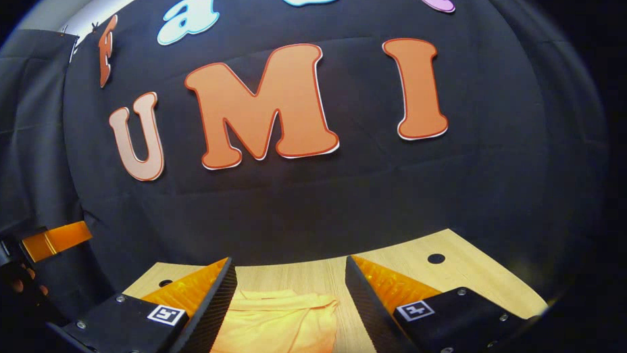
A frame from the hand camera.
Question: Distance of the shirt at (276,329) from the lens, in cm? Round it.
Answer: 35

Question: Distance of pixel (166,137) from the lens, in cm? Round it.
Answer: 50

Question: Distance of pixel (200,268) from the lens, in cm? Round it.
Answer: 62

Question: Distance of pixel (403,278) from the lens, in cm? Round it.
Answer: 11

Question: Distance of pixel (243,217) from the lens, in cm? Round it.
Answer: 58

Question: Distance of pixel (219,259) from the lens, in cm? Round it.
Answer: 62

